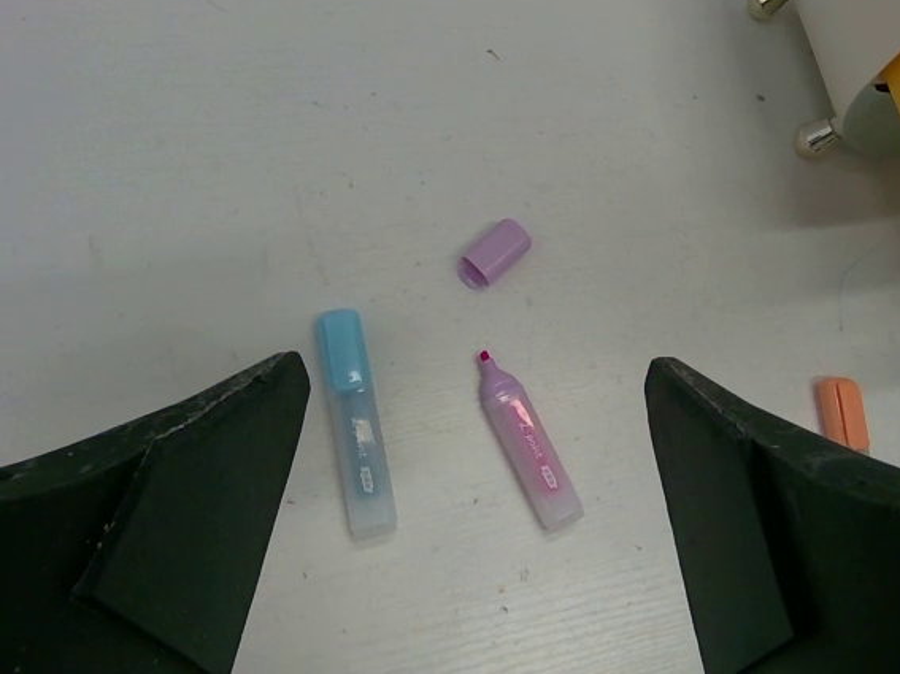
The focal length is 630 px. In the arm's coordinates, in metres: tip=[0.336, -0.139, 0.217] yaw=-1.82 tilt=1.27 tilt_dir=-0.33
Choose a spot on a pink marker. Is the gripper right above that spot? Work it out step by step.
Pink marker: at (510, 411)
Going straight down, the gripper lands at: (399, 465)
Gap right in the image ≈ 0.058 m
Gap up in the image ≈ 0.029 m
Image right, in the arm's axes = (cos(yaw), sin(yaw)) = (cos(-1.82), sin(-1.82)) = (-0.247, -0.969)
Image up, in the arm's axes = (-sin(yaw), cos(yaw)) = (0.969, -0.247)
Move = gap right × image right + gap up × image up = 0.058 × (-0.247, -0.969) + 0.029 × (0.969, -0.247) = (0.014, -0.063) m
New position = tip + move = (0.336, -0.139) + (0.014, -0.063) = (0.350, -0.202) m
Distance to move = √(0.014² + (-0.063)²) = 0.065 m
Lined up (within 0.02 m)? 0.065 ≥ 0.02, so no
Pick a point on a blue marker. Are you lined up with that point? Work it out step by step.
Blue marker: at (365, 476)
Going straight down, the gripper lands at: (399, 465)
Gap right in the image ≈ -0.017 m
Gap up in the image ≈ -0.006 m
Image right, in the arm's axes = (cos(yaw), sin(yaw)) = (cos(-1.82), sin(-1.82)) = (-0.247, -0.969)
Image up, in the arm's axes = (-sin(yaw), cos(yaw)) = (0.969, -0.247)
Move = gap right × image right + gap up × image up = -0.017 × (-0.247, -0.969) + (-0.006) × (0.969, -0.247) = (-0.002, 0.018) m
New position = tip + move = (0.336, -0.139) + (-0.002, 0.018) = (0.334, -0.121) m
Distance to move = √((-0.002)² + 0.018²) = 0.018 m
Lined up (within 0.02 m)? 0.018 < 0.02, so yes
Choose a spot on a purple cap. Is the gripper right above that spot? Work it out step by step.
Purple cap: at (505, 245)
Going straight down, the gripper lands at: (399, 465)
Gap right in the image ≈ 0.053 m
Gap up in the image ≈ 0.125 m
Image right, in the arm's axes = (cos(yaw), sin(yaw)) = (cos(-1.82), sin(-1.82)) = (-0.247, -0.969)
Image up, in the arm's axes = (-sin(yaw), cos(yaw)) = (0.969, -0.247)
Move = gap right × image right + gap up × image up = 0.053 × (-0.247, -0.969) + 0.125 × (0.969, -0.247) = (0.108, -0.082) m
New position = tip + move = (0.336, -0.139) + (0.108, -0.082) = (0.444, -0.221) m
Distance to move = √(0.108² + (-0.082)²) = 0.136 m
Lined up (within 0.02 m)? 0.136 ≥ 0.02, so no
